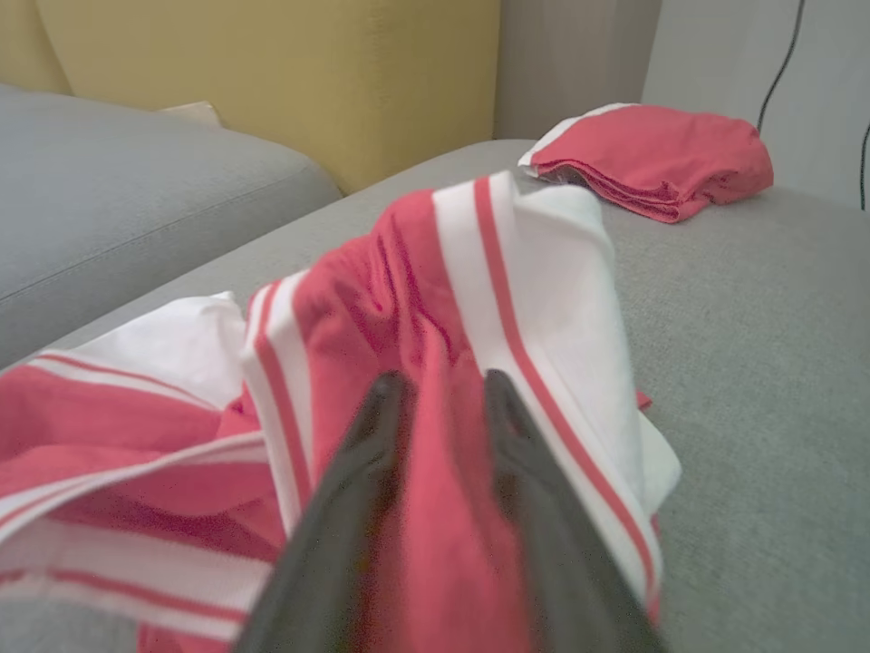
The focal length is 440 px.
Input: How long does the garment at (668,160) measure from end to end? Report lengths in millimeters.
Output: It comes to about 203 mm.
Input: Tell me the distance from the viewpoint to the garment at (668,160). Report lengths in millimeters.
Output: Around 356 mm.
